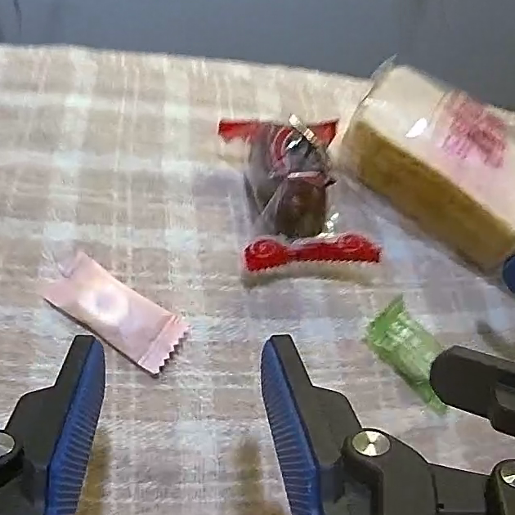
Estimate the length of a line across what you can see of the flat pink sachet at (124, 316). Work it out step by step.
True span ~ 4.8 cm
Edges: (63, 273), (173, 352)
Apparent span = sqrt((173 - 63)**2 + (352 - 273)**2) = 135 px
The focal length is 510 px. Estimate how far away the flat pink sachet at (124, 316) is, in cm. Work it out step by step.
Distance from the camera = focal length * true span / apparent span = 510 * 4.8 / 135 = 18.1 cm
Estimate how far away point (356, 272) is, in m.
0.201
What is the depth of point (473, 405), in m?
0.117
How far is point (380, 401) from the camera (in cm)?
16.6
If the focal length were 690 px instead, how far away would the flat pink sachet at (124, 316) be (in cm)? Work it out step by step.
Distance from the camera = focal length * true span / apparent span = 690 * 4.8 / 135 = 24.5 cm
